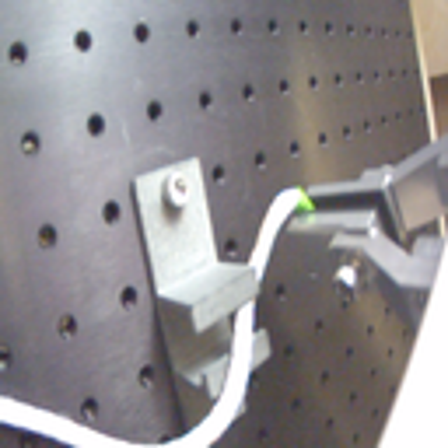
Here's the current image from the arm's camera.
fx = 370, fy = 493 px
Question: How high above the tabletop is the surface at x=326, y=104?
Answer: 0.0 cm

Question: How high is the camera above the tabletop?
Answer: 12.7 cm

